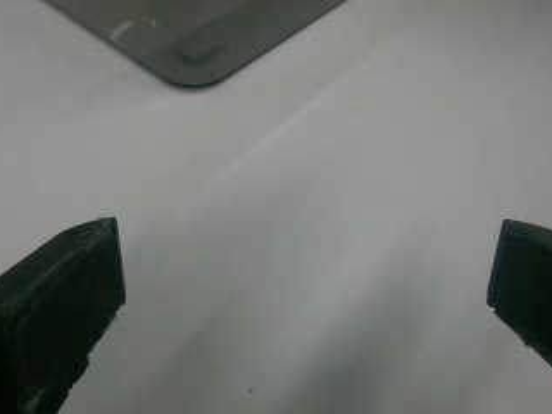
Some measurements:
Operator: What is the distance between the camera and the spot at (x=314, y=214)? Report lengths in m. Number only.
Robot: 0.152
Operator: Distance of the spot at (x=232, y=130) from the lens? Report lengths in m. Number only.
Robot: 0.174
Operator: whats closer to the camera the spot at (x=133, y=54) or the spot at (x=354, y=197)
Robot: spot at (x=354, y=197)
Operator: quick q: the spot at (x=228, y=314) under 0.2m from the cam? Write 1 for yes and 0 for no.
Robot: 1
Operator: What's the depth to the spot at (x=66, y=59)? Report lengths in m. Number only.
Robot: 0.195
Operator: please estimate depth for the spot at (x=435, y=142)
Report lengths in m. Number only.
Robot: 0.178
Operator: How far is the spot at (x=66, y=59) to the spot at (x=435, y=142)? Report lengths in m. Number only.
Robot: 0.193
